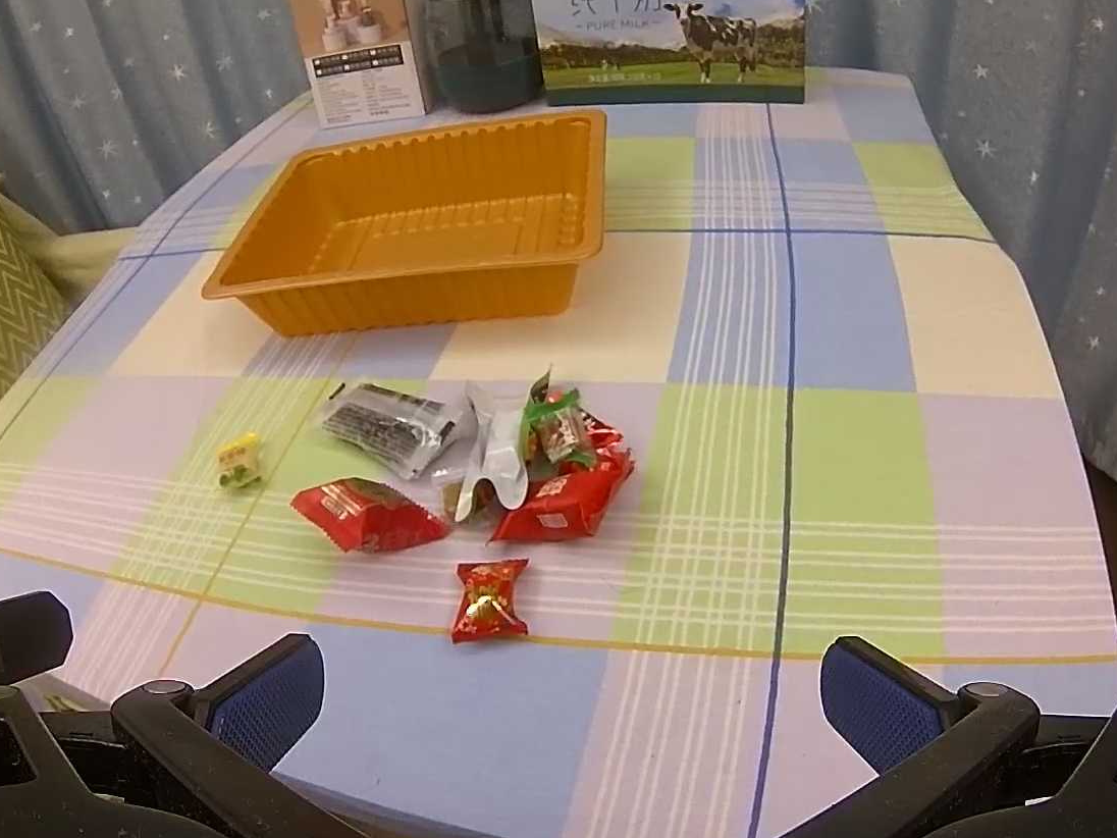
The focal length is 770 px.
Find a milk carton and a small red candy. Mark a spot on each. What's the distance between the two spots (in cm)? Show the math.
Milk carton: pixel (668, 14), depth ~ 65.7 cm
Small red candy: pixel (489, 600), depth ~ 32.7 cm
Offset in the image plane ~ 51.5 cm
Depth offset = 65.7 - 32.7 = 33.0 cm
Distance = sqrt(offset in the image plane**2 + depth offset**2) = sqrt(51.5**2 + 33.0**2) = 61.2 cm
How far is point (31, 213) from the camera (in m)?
1.224
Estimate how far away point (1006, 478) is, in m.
0.355
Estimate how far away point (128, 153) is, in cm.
114.2
